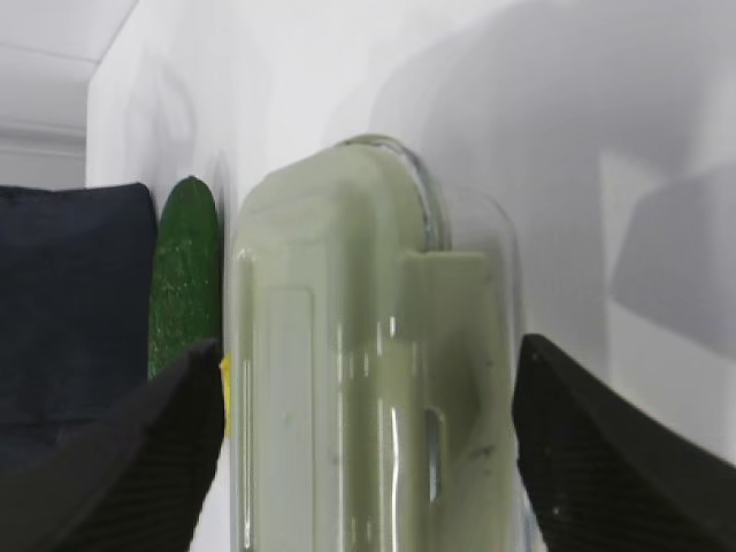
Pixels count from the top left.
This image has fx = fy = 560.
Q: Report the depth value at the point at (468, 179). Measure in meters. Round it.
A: about 0.19 m
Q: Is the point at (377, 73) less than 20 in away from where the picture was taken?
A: yes
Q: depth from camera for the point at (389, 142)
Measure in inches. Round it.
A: about 9 in
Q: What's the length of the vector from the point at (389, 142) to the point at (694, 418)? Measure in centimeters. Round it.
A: about 14 cm
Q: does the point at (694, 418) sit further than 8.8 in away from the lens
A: no
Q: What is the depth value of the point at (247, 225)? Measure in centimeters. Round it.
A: about 19 cm
